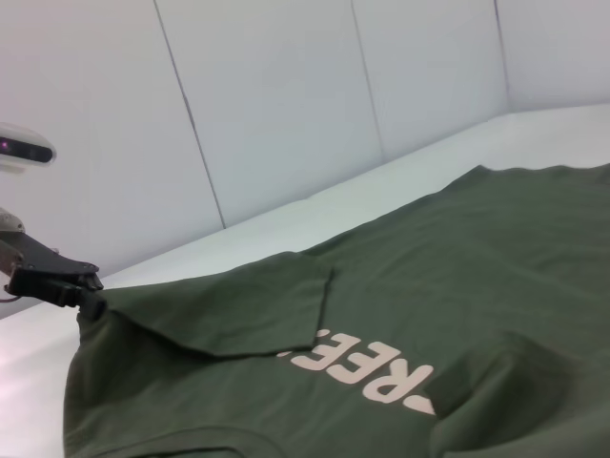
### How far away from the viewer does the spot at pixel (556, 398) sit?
344 mm

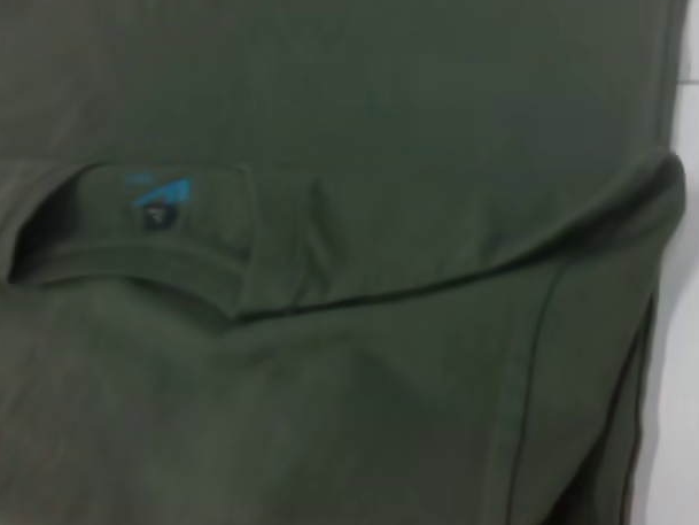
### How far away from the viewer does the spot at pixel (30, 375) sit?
360 mm

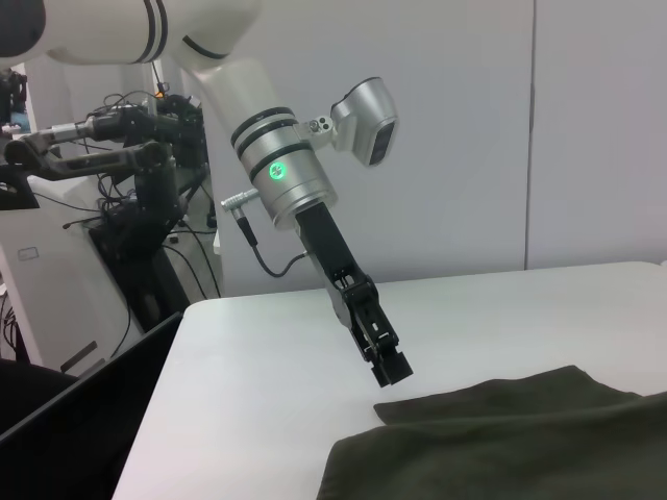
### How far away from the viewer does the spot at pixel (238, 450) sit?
480 mm

